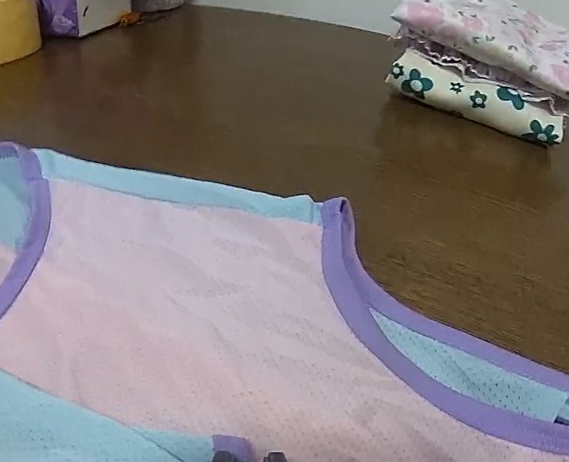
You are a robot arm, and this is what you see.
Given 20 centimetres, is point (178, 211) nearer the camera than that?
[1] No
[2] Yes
1
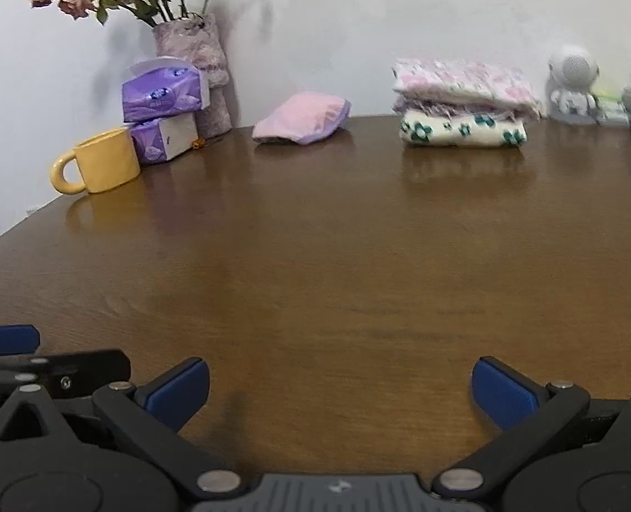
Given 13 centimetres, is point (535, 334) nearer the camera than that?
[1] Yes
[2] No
2
